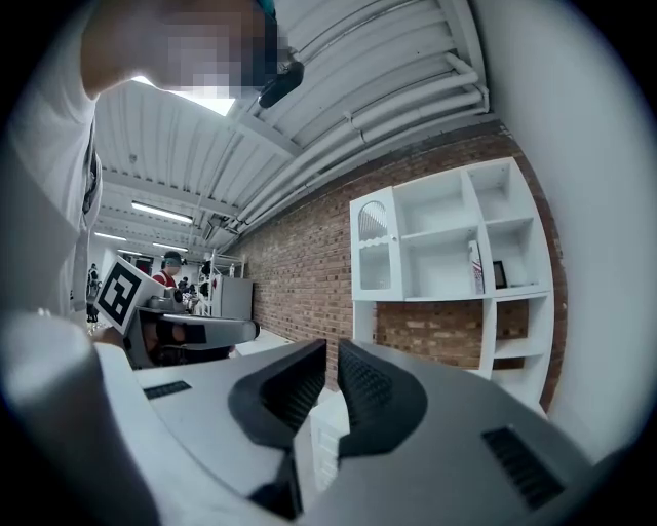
Query: How much is the distance from the spot at pixel x=312, y=273 to the spot at pixel x=458, y=361 in meters?
Result: 1.42 metres
Query: How much is the distance from the spot at pixel x=312, y=166 to the spot at pixel x=222, y=279 in meters?
Result: 2.03 metres
Query: How much is the distance from the spot at pixel x=203, y=196 to the spot at pixel x=455, y=249 in meters?
Result: 3.66 metres
